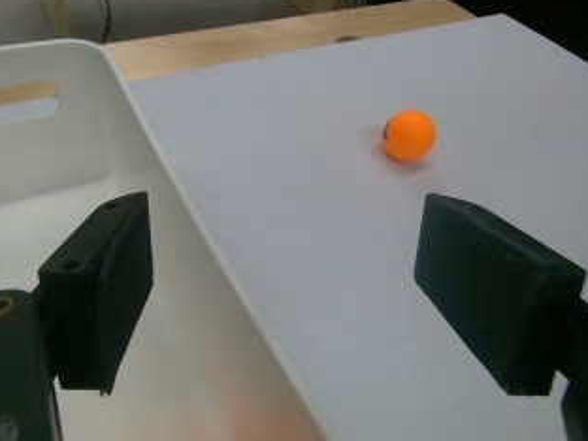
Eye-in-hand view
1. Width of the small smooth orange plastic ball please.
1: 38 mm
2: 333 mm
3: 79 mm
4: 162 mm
1: 38 mm
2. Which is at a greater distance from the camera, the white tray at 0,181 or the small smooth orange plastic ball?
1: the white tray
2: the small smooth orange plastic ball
2: the small smooth orange plastic ball
